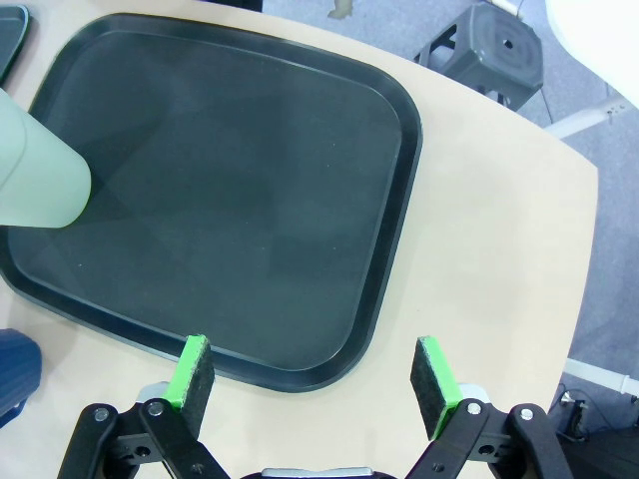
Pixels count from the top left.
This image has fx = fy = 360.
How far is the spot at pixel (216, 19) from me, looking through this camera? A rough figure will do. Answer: 27 centimetres
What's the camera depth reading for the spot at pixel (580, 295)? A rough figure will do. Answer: 31 centimetres
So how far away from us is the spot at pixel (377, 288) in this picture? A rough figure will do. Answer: 27 centimetres
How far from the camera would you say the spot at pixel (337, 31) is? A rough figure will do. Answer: 110 centimetres
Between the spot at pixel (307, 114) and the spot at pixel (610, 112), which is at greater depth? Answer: The spot at pixel (610, 112)
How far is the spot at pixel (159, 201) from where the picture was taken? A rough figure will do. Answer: 26 centimetres
